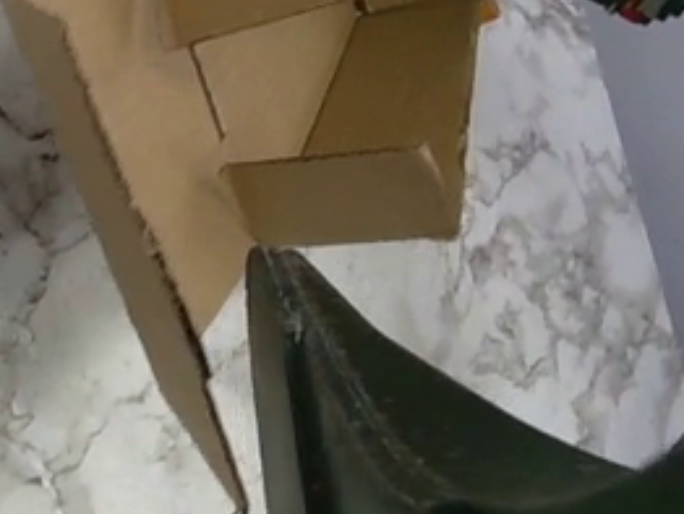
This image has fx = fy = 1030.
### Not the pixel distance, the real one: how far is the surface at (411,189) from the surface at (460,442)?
Around 14.2 cm, point to point.

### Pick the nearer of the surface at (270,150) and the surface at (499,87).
Closer: the surface at (270,150)

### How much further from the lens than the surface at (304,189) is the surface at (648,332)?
Around 49.4 cm deeper.

